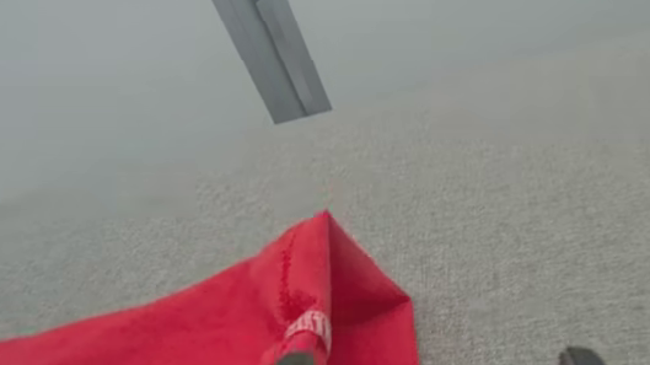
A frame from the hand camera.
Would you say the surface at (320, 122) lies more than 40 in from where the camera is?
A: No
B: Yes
A
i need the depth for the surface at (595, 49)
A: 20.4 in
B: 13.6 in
B
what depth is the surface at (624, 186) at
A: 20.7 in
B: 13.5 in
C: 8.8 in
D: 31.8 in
C
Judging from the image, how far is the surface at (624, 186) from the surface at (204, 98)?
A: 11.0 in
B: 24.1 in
B
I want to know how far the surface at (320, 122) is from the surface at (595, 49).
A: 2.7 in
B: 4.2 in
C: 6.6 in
C
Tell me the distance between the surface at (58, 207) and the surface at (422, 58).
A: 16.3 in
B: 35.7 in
A
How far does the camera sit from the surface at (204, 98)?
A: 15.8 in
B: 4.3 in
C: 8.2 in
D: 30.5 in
D
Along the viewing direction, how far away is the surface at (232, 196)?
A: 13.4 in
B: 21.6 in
A
